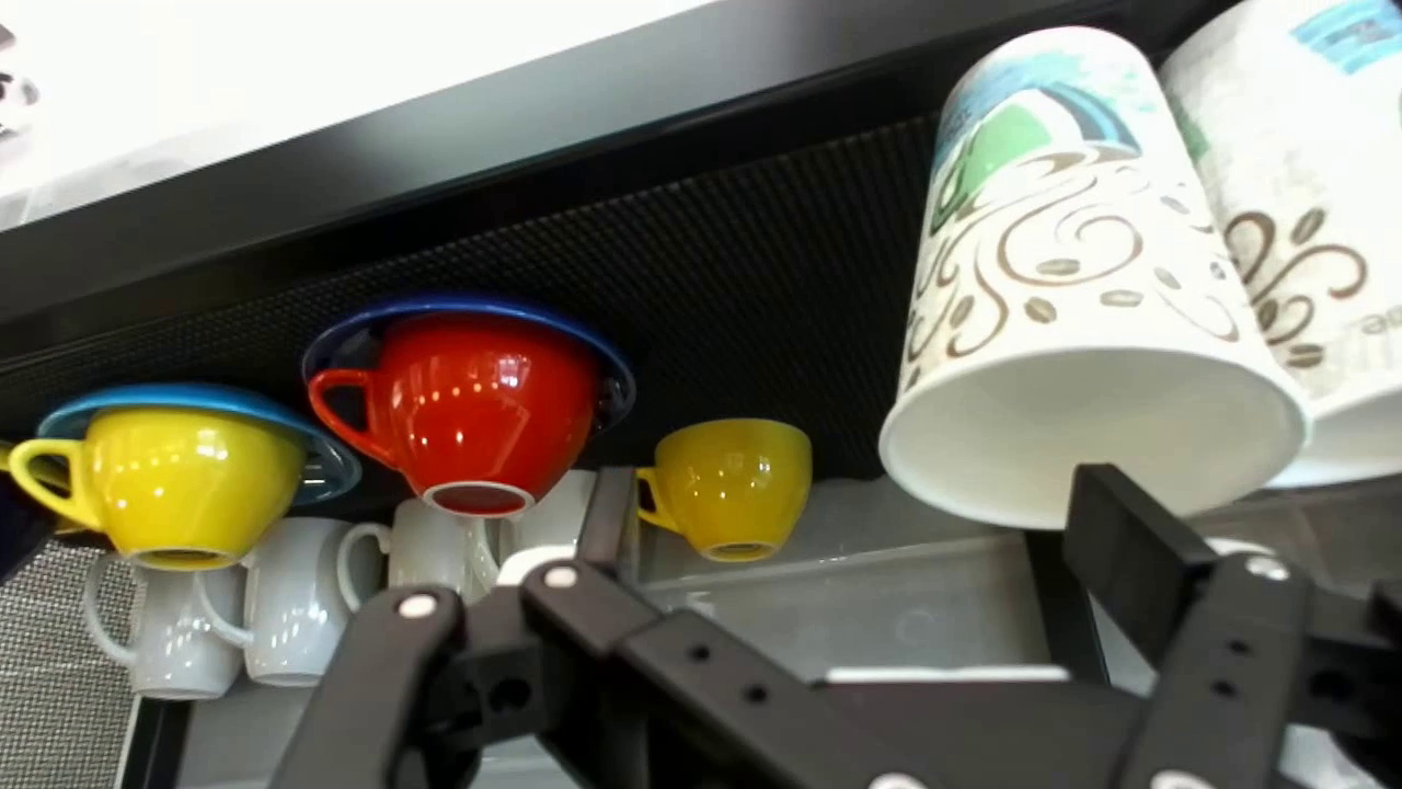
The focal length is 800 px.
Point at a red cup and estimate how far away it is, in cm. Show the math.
Location: (482, 406)
Edge pixels: (391, 338), (566, 471)
Size in pixels = √((566 - 391)² + (471 - 338)²) = 220 px
True size ≈ 8.5 cm
Depth = focal length · true size / size in pixels = 800 · 8.5 / 220 = 30.9 cm
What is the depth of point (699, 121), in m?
0.241
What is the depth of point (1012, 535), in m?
0.478
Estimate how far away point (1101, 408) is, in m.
0.191
